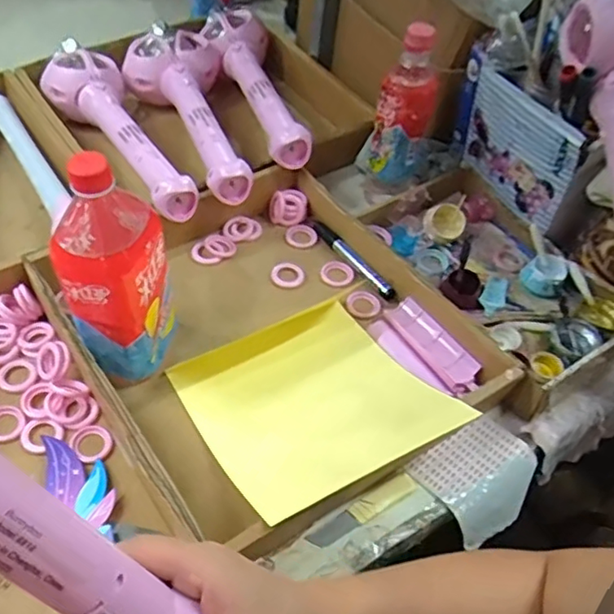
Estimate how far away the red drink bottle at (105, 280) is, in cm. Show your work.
Opposite edges: (94, 151), (124, 381)
True span parallel to the image plane ≈ 20.3 cm
Apparent span = √((124 - 94)² + (381 - 151)²) = 232 px
Focal length ≈ 590 px
Distance from the camera = focal length × true span / apparent span = 590 × 20.3 / 232 = 51.6 cm
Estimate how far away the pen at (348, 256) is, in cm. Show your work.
Opposite edges: (312, 220), (395, 300)
True span parallel to the image plane ≈ 13.5 cm
Apparent span = √((395 - 312)² + (300 - 220)²) = 115 px
Distance from the camera = focal length × true span / apparent span = 590 × 13.5 / 115 = 69.3 cm
